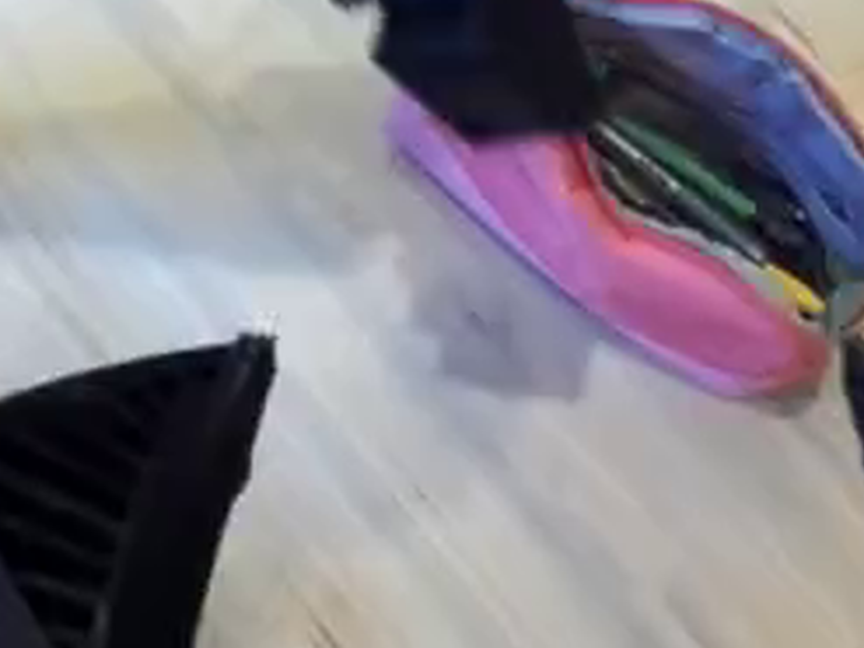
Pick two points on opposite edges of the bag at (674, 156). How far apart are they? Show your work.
Physical size ≈ 13.0 cm
Endpoints: (565, 293), (771, 36)
Size in the image = √((771 - 565)² + (293 - 36)²) = 329 px
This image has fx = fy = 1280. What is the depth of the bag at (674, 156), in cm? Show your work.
Depth = focal length × physical size / size in the image = 1280 × 13.0 / 329 = 50.6 cm
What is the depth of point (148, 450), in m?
0.15
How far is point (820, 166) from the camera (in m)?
0.51
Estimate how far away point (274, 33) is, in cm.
58.8
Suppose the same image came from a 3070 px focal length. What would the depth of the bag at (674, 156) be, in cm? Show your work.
Depth = focal length × physical size / size in the image = 3070 × 13.0 / 329 = 121.3 cm
